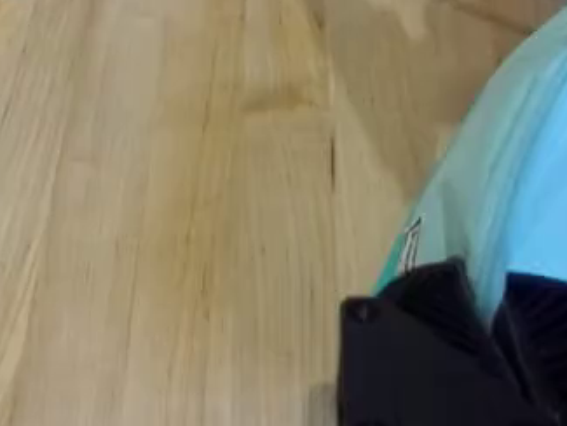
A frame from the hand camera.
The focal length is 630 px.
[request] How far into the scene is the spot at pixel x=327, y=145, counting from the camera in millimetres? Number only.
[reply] 325
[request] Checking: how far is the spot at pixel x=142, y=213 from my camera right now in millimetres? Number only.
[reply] 314
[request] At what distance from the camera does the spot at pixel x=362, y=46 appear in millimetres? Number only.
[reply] 354
